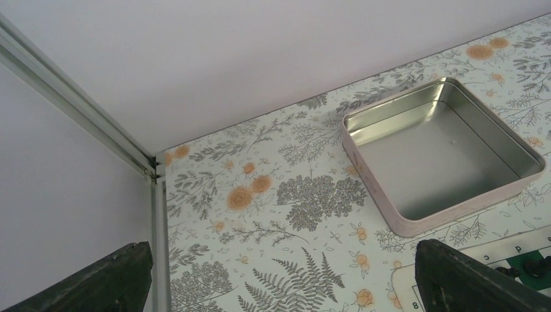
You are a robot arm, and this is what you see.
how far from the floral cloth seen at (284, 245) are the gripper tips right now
Around 0.303 metres to the floral cloth seen at (284, 245).
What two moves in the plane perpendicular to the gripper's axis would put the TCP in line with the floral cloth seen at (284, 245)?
To line the gripper up with the floral cloth seen at (284, 245) in its own frame, it should move 0.006 metres right and 0.203 metres down.
